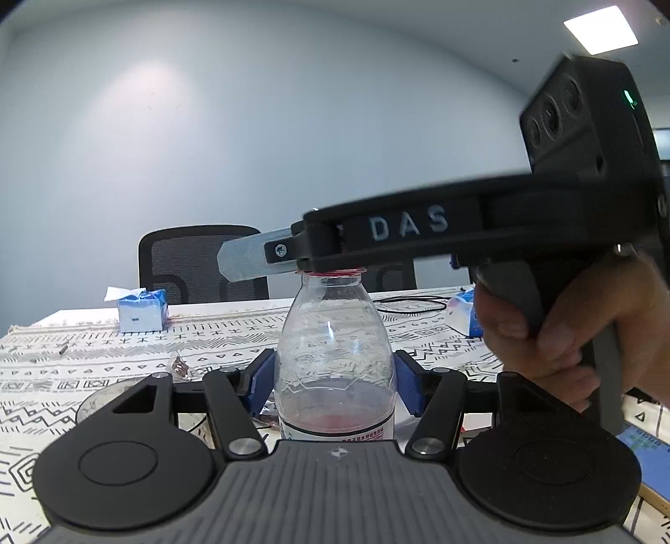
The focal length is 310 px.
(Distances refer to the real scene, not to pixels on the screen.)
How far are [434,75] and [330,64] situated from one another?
886 millimetres

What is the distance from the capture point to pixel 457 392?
8.4 centimetres

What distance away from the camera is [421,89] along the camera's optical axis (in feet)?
6.352

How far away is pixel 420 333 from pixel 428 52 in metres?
2.490

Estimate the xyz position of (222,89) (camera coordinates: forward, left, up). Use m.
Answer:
(1.471, 0.672, 1.147)

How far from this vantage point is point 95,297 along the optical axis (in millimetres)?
1313

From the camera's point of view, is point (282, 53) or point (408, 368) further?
point (282, 53)

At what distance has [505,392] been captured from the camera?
80 millimetres

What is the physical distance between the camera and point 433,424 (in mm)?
72

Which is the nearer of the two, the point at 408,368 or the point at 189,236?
the point at 408,368

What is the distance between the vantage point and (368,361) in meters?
0.122

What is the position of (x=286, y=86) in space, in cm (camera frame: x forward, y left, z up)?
(160.7, 31.1, 121.8)

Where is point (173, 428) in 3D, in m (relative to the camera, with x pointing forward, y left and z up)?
(0.065, 0.041, -0.036)

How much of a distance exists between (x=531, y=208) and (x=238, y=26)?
2.263 metres

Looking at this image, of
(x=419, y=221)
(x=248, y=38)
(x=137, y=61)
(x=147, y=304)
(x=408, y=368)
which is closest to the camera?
(x=419, y=221)

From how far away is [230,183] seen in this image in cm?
157.1

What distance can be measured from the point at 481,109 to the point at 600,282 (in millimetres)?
2840

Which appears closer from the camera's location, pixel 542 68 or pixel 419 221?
pixel 419 221

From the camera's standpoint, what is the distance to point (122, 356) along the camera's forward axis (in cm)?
41.7

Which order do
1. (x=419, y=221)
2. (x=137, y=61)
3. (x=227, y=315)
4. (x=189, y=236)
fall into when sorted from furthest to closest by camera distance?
(x=137, y=61) > (x=189, y=236) > (x=227, y=315) > (x=419, y=221)

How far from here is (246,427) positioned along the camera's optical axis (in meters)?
0.071

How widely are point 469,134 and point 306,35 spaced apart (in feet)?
4.777

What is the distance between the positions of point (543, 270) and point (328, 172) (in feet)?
5.875
